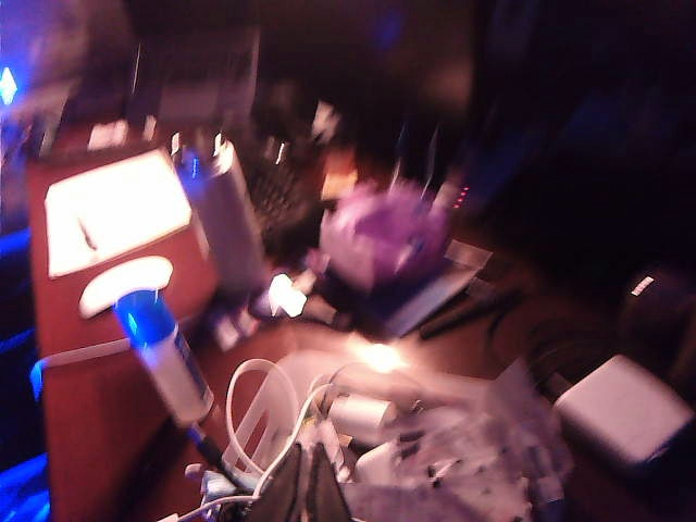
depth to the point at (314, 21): 912 millimeters
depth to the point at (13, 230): 1112 millimeters
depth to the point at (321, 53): 952 millimeters
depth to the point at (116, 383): 530 millimeters
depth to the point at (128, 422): 488 millimeters
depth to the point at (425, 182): 761 millimeters
